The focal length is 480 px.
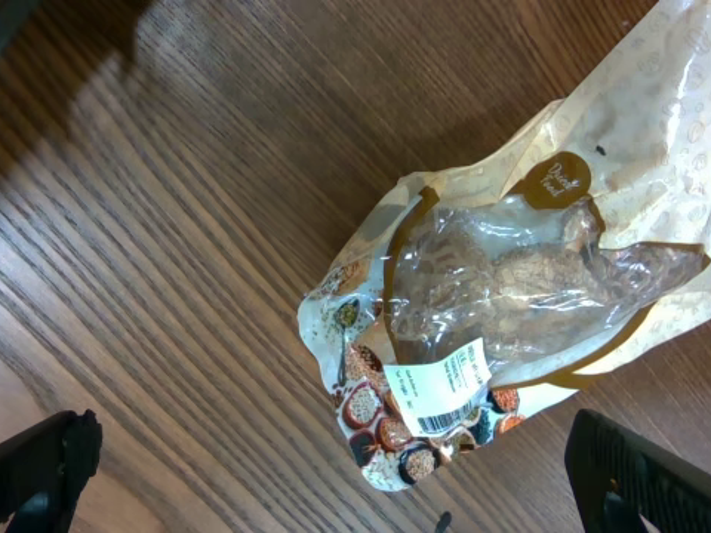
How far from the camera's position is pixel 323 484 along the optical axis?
0.219 m

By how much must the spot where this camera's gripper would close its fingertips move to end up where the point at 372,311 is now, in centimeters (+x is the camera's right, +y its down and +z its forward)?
(1.2, -1.8, 7.5)

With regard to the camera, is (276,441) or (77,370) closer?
(77,370)

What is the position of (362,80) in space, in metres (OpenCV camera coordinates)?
(0.002, -0.069, 0.179)

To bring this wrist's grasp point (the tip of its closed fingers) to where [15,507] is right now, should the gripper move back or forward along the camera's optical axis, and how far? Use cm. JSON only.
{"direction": "back", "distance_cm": 2.3}

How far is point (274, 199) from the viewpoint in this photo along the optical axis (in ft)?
0.605

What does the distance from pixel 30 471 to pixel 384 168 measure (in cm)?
14.8

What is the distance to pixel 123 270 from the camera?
183mm

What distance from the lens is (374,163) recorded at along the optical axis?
18.7cm

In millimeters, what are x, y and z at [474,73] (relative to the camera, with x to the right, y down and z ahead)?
(45, -73, 184)

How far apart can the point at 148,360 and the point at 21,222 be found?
71 millimetres

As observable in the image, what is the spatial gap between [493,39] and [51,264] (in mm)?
189

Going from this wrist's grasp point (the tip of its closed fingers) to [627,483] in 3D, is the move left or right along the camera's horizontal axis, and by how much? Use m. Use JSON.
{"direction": "right", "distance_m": 0.050}

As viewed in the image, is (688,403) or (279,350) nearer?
(279,350)

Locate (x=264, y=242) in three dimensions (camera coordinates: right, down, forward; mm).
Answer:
(-36, -10, 188)

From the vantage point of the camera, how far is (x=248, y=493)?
0.704ft

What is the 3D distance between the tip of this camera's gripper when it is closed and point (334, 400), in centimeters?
8.8

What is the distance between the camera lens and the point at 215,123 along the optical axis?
0.175 m

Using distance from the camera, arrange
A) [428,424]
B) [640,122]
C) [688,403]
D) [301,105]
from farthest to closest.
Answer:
1. [688,403]
2. [428,424]
3. [301,105]
4. [640,122]

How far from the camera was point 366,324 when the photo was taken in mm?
174

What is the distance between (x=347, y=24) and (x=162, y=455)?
7.50 inches

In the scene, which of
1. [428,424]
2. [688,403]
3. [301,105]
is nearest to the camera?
[301,105]

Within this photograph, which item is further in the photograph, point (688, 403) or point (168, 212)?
point (688, 403)

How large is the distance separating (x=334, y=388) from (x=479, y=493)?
0.353 feet

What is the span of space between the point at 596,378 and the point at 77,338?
0.225m

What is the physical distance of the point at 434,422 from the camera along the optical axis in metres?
0.197

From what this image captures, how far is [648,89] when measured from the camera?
6.12 inches
